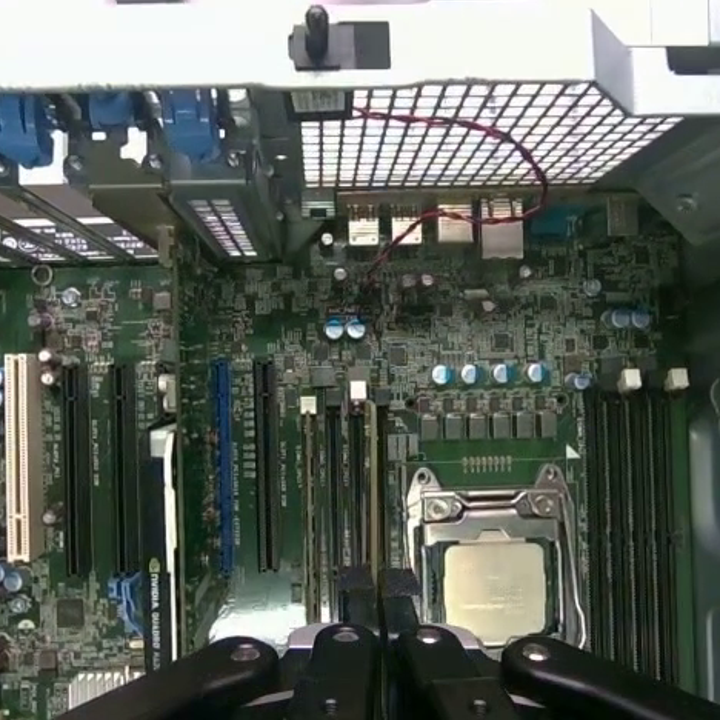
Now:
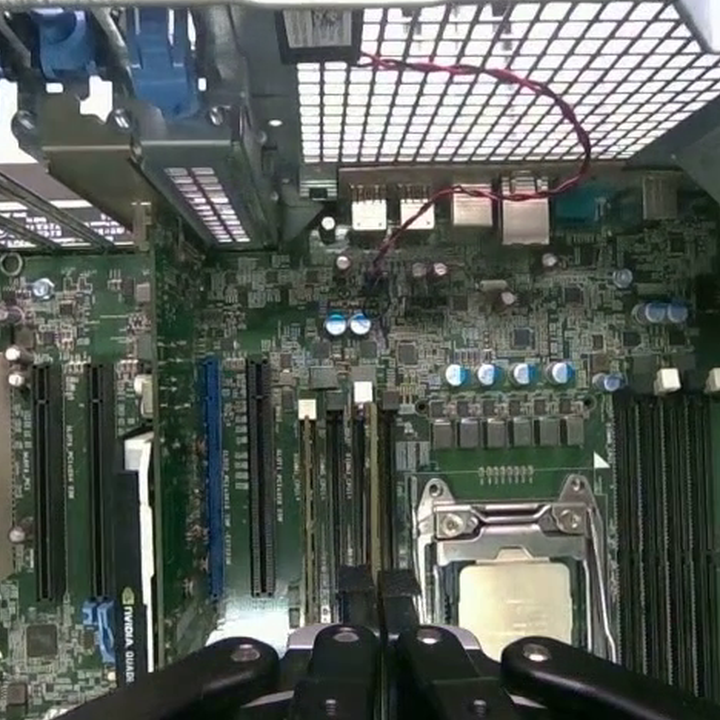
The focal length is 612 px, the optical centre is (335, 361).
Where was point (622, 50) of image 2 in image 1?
[571, 103]
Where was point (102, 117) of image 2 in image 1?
[138, 161]
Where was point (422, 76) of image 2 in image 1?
[405, 124]
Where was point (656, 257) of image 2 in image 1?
[622, 268]
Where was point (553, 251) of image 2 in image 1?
[528, 263]
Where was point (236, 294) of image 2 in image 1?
[244, 302]
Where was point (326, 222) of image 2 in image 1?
[326, 238]
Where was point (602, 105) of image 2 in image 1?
[562, 143]
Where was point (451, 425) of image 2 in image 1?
[437, 419]
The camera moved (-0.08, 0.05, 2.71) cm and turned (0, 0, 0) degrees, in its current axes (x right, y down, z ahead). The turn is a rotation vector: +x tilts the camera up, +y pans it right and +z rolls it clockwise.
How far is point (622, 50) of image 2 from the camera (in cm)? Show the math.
Match in image 1: (571, 103)
Lens distortion: small
Corrected for the turn = (571, 103) rotated by (0, 0, 0) degrees = (571, 103)
Disparity in y = 103 − 50 = 53 px
Pixels from centre = 103 − 361 = -258 px
Depth = (focal length × move down − pixels from centre × move ahead) ÷ disparity = (612 × 0.05 − (-258) × 2.71) ÷ 53 = (30.6 − (-699.18)) ÷ 53 = 729.78 ÷ 53 = 13.8 cm
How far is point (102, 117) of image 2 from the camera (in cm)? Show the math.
Match in image 1: (138, 161)
Lens distortion: small
Corrected for the turn = (138, 161) rotated by (0, 0, 0) degrees = (138, 161)
Disparity in y = 161 − 117 = 44 px
Pixels from centre = 161 − 361 = -200 px
Depth = (focal length × move down − pixels from centre × move ahead) ÷ disparity = (612 × 0.05 − (-200) × 2.71) ÷ 44 = (30.6 − (-542)) ÷ 44 = 572.6 ÷ 44 = 13.0 cm
